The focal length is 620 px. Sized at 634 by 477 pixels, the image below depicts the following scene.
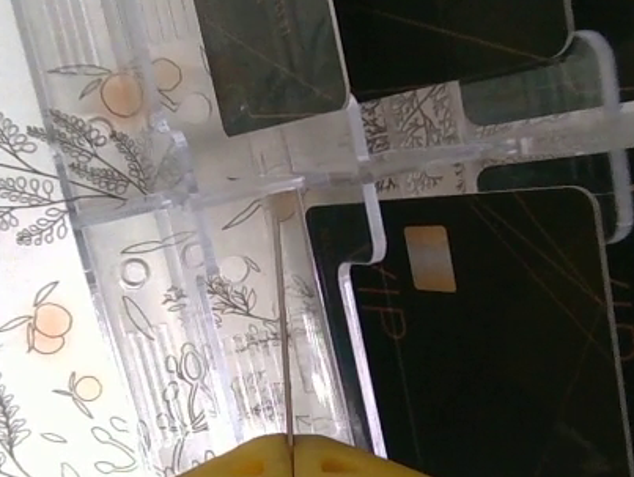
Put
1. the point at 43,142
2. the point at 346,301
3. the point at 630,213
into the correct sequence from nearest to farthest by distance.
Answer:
the point at 630,213 → the point at 346,301 → the point at 43,142

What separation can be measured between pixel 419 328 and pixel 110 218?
3.44 inches

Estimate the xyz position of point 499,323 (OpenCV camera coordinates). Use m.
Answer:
(0.028, 0.013, 0.095)

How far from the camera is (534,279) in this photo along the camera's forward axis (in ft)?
0.29

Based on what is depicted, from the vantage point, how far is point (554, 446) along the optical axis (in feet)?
0.31

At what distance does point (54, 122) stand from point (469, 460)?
12.0cm

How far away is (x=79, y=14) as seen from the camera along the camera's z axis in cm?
14.6

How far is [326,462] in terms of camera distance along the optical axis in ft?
0.27

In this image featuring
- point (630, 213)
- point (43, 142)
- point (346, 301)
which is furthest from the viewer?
point (43, 142)

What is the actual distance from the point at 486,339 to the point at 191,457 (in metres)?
0.10

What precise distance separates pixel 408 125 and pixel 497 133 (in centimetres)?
1.6

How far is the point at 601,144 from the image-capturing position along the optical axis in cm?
8.5

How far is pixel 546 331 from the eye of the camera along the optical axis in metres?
0.09

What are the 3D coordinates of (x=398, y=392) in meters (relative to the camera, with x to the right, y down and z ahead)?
(0.015, 0.028, 0.113)

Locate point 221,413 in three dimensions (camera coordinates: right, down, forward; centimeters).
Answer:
(-2.6, 4.8, 16.8)

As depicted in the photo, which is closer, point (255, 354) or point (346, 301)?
point (346, 301)

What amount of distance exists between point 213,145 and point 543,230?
9.5 centimetres

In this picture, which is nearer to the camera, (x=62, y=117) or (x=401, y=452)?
(x=401, y=452)

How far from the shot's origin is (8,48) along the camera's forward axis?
143 millimetres

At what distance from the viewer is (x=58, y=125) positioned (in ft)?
0.49

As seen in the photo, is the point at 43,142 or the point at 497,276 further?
the point at 43,142

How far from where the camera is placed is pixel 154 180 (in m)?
0.15

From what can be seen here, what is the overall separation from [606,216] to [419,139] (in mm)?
32
